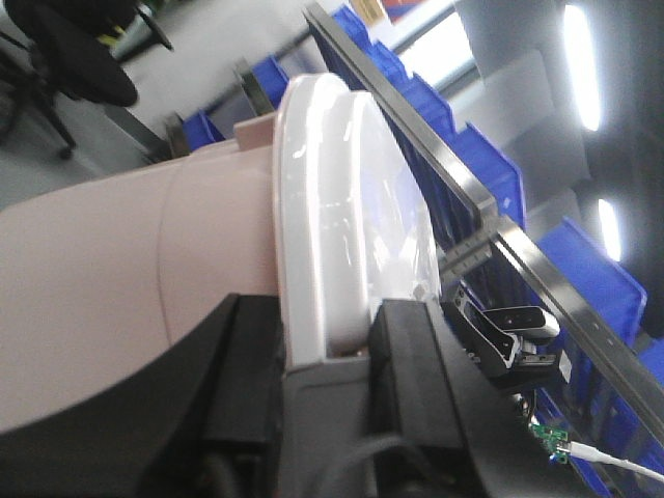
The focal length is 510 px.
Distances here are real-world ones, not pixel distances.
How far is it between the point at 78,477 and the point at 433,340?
0.211ft

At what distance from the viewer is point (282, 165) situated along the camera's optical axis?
125 millimetres

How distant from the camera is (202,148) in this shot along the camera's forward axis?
188 mm

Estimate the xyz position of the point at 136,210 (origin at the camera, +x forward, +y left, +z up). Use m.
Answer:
(0.164, 0.058, 0.005)

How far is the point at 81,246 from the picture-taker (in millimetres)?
167

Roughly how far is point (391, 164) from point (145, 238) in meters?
0.079

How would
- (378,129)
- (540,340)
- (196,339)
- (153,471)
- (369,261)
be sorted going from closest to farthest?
(153,471)
(196,339)
(369,261)
(378,129)
(540,340)

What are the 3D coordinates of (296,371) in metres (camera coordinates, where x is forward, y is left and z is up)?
(0.100, 0.005, -0.028)

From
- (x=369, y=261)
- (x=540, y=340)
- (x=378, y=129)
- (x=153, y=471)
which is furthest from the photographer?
(x=540, y=340)

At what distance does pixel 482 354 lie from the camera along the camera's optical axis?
0.422 m

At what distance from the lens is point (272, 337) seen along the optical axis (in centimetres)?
9.8

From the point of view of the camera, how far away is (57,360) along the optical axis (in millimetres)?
164

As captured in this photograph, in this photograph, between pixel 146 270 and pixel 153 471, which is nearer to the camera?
pixel 153 471

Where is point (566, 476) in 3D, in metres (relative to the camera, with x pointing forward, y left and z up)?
(0.069, -0.033, -0.033)

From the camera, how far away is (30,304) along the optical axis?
6.58 inches

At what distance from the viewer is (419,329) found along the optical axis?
0.101 m

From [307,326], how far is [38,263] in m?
0.112

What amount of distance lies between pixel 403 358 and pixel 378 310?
17mm

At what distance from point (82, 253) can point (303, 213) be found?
88 millimetres

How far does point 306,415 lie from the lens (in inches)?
3.63

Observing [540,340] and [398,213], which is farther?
[540,340]
